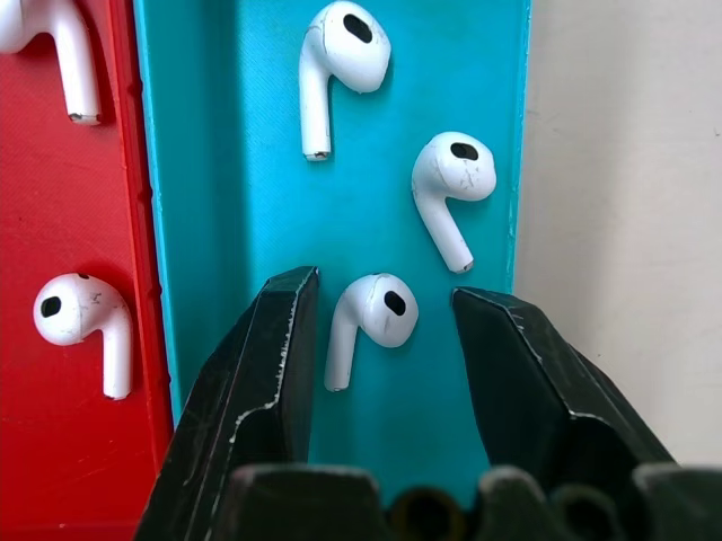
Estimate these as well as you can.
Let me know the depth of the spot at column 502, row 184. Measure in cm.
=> That's 10.4 cm.
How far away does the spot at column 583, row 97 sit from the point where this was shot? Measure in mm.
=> 108 mm or so.
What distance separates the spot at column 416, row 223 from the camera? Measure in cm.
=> That's 10.4 cm.
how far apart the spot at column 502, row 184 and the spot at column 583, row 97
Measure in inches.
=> Roughly 1.2 in.
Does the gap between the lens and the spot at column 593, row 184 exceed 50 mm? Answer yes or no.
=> yes
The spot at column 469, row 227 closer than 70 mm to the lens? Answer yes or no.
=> no
